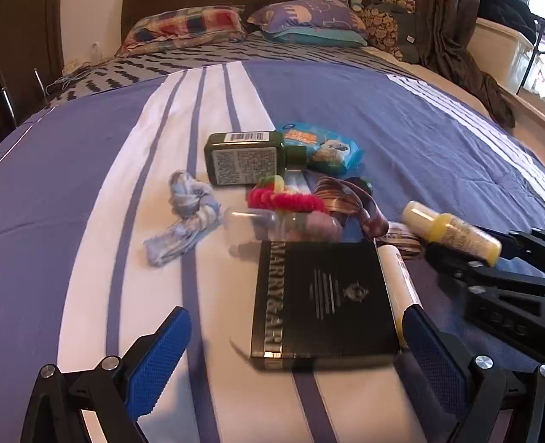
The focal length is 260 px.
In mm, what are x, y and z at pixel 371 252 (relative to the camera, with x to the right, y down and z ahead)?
(57, 18, 143)

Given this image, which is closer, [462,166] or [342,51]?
[462,166]

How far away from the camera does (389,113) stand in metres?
0.390

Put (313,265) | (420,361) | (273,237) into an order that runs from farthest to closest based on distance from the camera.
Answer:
(273,237) → (313,265) → (420,361)

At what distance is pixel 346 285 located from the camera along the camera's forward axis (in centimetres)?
12.7

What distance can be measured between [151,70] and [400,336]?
0.947 metres

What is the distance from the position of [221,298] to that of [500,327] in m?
0.148

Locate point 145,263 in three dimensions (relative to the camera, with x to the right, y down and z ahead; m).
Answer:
(-0.087, 0.027, 0.160)

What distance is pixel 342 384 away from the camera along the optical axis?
0.105 m

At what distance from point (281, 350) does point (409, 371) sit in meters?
0.072

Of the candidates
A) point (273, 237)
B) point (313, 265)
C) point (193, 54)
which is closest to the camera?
point (313, 265)

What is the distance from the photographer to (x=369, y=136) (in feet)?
0.979

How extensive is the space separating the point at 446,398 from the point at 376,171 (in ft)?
0.722

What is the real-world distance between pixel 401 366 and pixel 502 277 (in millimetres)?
73

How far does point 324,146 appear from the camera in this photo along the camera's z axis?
0.749 ft

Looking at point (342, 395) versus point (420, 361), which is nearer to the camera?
point (420, 361)

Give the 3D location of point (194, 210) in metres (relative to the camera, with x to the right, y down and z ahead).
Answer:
(-0.056, -0.008, 0.180)

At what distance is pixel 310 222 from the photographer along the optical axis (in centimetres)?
15.3

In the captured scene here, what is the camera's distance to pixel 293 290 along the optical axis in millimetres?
125

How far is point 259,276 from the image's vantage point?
0.433 feet

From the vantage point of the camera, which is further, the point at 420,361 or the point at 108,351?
the point at 108,351

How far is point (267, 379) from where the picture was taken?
0.110m

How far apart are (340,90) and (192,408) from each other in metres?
0.515
